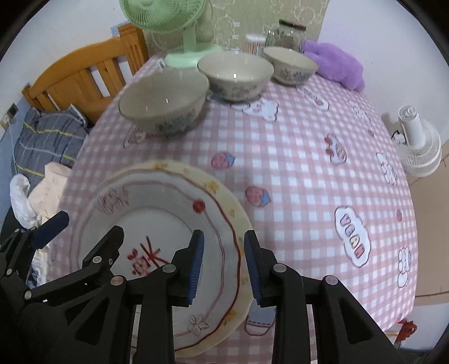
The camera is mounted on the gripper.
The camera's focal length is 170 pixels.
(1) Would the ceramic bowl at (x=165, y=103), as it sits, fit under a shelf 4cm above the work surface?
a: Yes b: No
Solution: b
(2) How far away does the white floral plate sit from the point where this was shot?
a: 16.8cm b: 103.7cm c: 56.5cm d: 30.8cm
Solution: a
